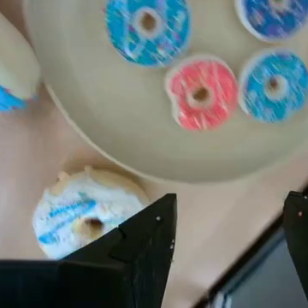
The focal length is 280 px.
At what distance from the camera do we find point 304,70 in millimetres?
165

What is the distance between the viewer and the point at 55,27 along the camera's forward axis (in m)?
0.158

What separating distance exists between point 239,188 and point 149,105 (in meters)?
0.106

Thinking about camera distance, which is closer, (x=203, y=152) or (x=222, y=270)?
(x=203, y=152)

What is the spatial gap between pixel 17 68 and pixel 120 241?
0.100 metres

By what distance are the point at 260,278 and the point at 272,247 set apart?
42mm

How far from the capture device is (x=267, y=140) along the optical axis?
0.641ft

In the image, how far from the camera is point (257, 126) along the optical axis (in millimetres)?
194

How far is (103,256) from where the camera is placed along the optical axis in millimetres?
61

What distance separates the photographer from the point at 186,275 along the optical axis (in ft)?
0.893

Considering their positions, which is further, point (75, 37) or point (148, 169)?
point (148, 169)

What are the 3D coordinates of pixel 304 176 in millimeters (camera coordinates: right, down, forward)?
(133, 20, 229)

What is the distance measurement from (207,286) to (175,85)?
0.707 feet

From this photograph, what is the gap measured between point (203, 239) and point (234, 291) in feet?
0.272

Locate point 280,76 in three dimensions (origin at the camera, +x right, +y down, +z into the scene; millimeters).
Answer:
(80, -49, 167)

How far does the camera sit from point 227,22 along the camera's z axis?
0.550 ft

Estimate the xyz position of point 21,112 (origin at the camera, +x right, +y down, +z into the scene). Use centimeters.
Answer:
(-8.5, -2.7, 19.4)

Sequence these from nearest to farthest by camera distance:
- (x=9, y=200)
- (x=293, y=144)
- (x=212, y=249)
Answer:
(x=293, y=144), (x=9, y=200), (x=212, y=249)

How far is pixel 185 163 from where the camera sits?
19.9 centimetres

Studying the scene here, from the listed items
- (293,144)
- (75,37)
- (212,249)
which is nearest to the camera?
(75,37)

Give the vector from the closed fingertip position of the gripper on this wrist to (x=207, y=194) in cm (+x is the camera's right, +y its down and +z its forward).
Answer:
(1.9, 1.4, 12.4)

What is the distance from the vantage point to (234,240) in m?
0.256

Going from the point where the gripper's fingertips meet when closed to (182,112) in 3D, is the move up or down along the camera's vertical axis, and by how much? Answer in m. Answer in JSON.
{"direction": "up", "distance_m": 0.047}

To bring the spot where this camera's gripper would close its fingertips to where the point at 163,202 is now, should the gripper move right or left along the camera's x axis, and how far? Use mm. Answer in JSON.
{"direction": "left", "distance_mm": 23}

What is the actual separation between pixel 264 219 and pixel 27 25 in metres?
0.230

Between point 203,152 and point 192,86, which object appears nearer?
point 192,86

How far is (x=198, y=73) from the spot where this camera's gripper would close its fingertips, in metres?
0.094
